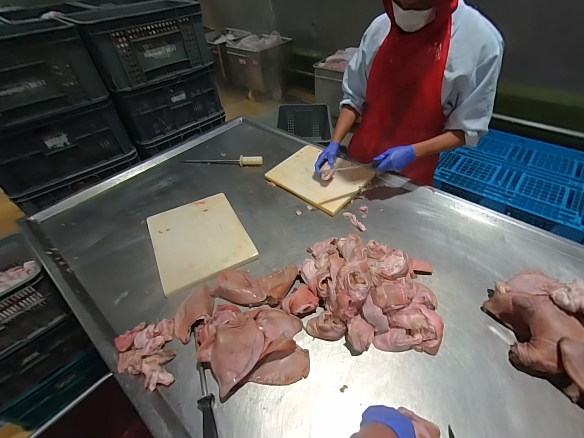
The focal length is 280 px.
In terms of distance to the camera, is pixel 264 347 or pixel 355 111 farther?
pixel 355 111

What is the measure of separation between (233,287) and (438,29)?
3.138ft

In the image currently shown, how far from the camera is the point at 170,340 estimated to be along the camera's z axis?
2.392 ft

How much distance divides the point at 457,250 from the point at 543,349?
0.353m

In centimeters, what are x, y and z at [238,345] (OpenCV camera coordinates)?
(-12.5, 29.3, 64.6)

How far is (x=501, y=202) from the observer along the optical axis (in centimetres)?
205.2

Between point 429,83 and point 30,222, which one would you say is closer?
point 429,83

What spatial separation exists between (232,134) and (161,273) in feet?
2.787

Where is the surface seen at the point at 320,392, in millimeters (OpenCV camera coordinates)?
(67, 404, 649)

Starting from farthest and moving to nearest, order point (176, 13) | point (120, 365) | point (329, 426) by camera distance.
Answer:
point (176, 13) > point (120, 365) > point (329, 426)

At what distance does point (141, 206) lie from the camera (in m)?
1.119

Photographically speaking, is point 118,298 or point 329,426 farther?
point 118,298

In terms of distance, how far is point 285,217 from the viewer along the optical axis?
3.469 feet

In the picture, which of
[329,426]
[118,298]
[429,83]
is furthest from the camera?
[429,83]

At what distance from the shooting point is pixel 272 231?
1.012 meters

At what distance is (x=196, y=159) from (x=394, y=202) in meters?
0.912

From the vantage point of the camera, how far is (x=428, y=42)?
0.845 meters

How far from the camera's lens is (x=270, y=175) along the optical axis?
1210mm

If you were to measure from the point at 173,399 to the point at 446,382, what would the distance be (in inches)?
25.03

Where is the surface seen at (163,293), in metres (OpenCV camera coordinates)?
(-0.375, 0.219, 0.818)

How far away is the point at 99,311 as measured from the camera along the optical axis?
0.788m

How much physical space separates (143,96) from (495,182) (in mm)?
2441

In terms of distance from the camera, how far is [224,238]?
37.52 inches
